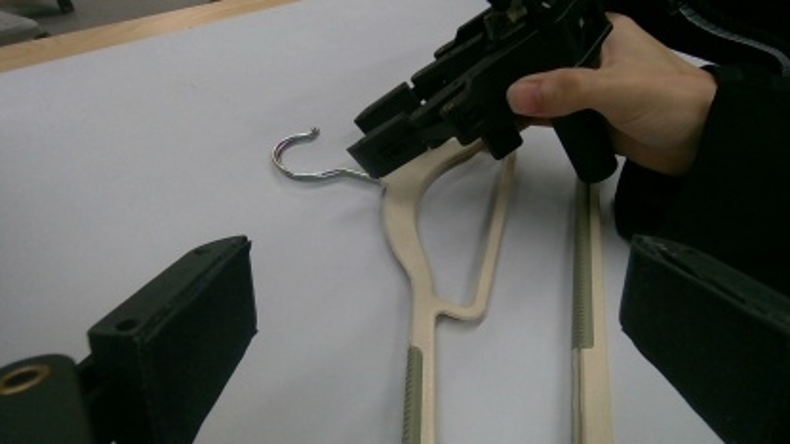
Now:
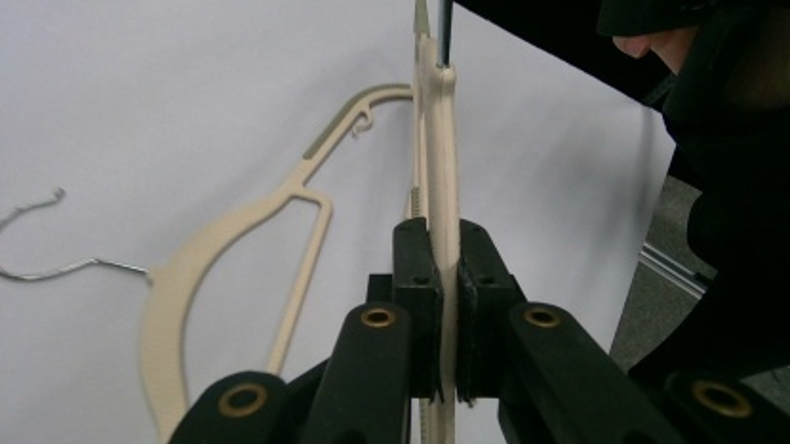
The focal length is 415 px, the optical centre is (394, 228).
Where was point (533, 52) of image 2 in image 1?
[678, 56]
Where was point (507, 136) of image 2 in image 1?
hidden
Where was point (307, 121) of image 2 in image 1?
hidden
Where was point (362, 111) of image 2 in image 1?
hidden
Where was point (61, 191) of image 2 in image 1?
[317, 130]
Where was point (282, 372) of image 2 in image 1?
[494, 257]
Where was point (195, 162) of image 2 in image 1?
hidden
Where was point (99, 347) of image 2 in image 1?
[356, 224]
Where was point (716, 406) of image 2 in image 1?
on the gripper
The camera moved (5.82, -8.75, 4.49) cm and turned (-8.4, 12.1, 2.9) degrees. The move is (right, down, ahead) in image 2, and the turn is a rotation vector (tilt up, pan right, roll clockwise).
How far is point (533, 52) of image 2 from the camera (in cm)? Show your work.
In image 1: (678, 56)
Lens distortion: small
Corrected for the turn = (678, 56) rotated by (8.4, -12.1, -2.9) degrees = (569, -8)
Shift in y = -8 − 52 = -60 px
Pixels from centre = -8 − 228 = -236 px
Depth = (focal length × move down − pixels from centre × move ahead) / shift = (415 × (-8.75) − (-236) × 4.49) / (-60) = (-3631.25 − (-1059.64)) / (-60) = -2571.61 / (-60) = 42.9 cm
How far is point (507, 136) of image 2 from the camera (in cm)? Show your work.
In image 1: hidden, so can't triangulate
Depth ≈ 33.5 cm
